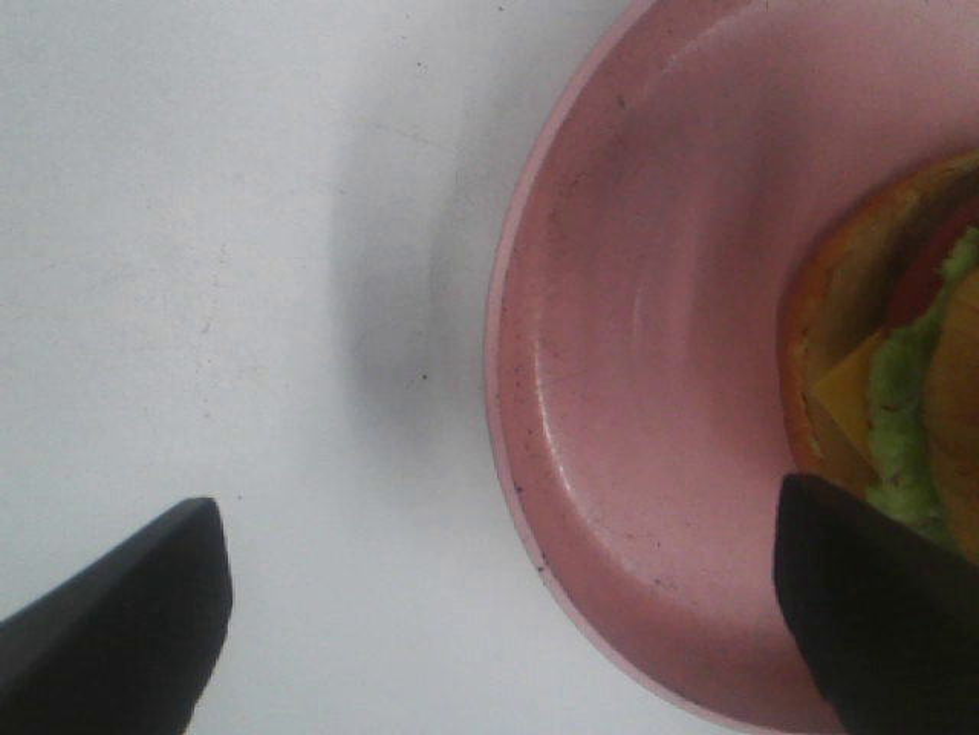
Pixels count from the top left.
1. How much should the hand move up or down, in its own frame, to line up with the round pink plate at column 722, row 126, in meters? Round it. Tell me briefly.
Should be 0.06m up.
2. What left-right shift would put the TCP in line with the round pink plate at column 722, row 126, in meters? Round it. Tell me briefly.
Best guess: 0.05m right.
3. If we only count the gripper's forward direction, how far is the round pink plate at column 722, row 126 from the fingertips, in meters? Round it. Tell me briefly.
0.09m.
